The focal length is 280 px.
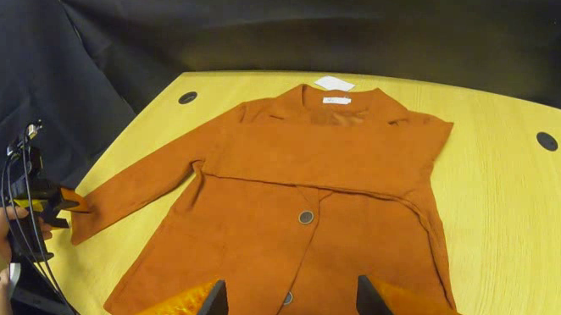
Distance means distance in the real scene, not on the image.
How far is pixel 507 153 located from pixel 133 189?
27.88 inches

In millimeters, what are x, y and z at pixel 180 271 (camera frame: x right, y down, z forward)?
(-142, 180, 334)

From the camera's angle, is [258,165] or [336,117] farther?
[336,117]

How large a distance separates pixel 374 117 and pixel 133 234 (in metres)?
0.490

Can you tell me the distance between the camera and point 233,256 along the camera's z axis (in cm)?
33.9

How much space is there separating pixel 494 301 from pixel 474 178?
216 mm

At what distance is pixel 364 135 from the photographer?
17.36 inches

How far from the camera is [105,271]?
357 millimetres

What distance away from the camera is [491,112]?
436mm

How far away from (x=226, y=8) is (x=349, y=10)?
261 millimetres

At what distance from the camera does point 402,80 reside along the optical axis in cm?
56.4

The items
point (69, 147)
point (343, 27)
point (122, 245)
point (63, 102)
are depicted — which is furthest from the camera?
point (69, 147)

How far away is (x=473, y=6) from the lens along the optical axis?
1.032 feet

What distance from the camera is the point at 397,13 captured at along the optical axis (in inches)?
15.82

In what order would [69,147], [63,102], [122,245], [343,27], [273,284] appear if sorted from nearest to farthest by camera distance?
1. [273,284]
2. [122,245]
3. [343,27]
4. [63,102]
5. [69,147]

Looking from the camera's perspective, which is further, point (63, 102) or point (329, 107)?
point (63, 102)

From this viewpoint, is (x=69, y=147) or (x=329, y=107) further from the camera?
(x=69, y=147)

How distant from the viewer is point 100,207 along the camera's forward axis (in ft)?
1.544

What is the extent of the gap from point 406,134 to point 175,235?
413 millimetres

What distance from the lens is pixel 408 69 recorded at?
0.532 meters

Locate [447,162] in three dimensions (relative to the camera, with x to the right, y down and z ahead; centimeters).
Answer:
(26.9, 0.6, 38.0)

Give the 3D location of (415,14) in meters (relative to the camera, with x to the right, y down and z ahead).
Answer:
(0.242, -0.301, 0.389)

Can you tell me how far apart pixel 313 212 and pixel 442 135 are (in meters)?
0.257
